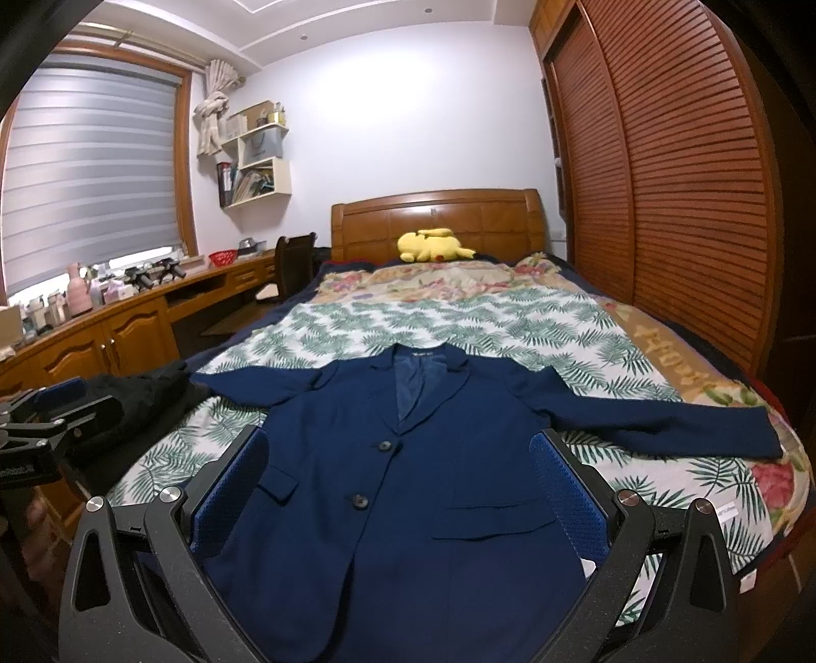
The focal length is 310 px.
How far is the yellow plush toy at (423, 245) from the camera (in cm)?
191.6
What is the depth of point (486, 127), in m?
1.735
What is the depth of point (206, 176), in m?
1.807
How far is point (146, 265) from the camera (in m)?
1.345
